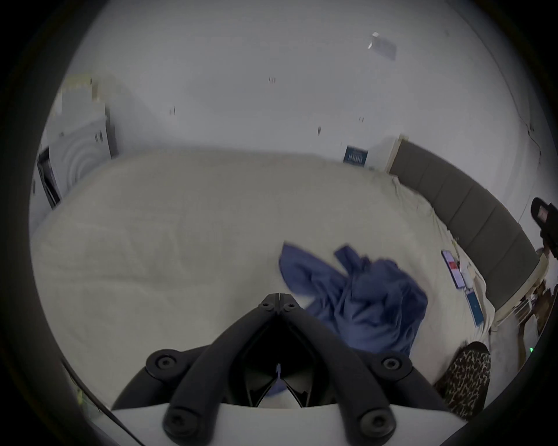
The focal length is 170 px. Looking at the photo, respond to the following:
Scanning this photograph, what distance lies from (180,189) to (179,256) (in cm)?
28.1

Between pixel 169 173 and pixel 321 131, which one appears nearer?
pixel 169 173

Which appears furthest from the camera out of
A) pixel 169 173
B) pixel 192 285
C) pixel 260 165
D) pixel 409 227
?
pixel 260 165

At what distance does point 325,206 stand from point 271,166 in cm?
35.1

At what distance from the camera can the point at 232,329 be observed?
66 millimetres

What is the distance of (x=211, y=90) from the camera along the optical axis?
2.370 ft

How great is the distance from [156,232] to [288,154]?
817 millimetres

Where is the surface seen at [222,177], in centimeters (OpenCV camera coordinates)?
(-21.0, -17.0, 56.8)

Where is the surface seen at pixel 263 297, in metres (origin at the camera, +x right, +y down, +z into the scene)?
(-0.027, 0.126, 0.262)

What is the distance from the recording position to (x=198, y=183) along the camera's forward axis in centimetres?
51.3

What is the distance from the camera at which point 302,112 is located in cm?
85.2

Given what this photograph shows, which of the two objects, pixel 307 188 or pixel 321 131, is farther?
pixel 321 131

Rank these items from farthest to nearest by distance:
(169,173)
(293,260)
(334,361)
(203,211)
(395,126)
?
1. (395,126)
2. (169,173)
3. (203,211)
4. (293,260)
5. (334,361)

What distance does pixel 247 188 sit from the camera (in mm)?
527

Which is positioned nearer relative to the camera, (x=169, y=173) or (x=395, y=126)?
(x=169, y=173)

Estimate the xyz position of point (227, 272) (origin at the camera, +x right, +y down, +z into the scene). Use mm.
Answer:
(-96, 91, 286)

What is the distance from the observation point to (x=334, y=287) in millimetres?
277

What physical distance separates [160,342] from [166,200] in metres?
0.392

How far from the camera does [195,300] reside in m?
0.233

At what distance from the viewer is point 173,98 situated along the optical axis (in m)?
0.710

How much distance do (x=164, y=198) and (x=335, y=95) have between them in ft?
3.446

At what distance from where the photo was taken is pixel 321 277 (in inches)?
11.30

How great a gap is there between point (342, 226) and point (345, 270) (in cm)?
15.1
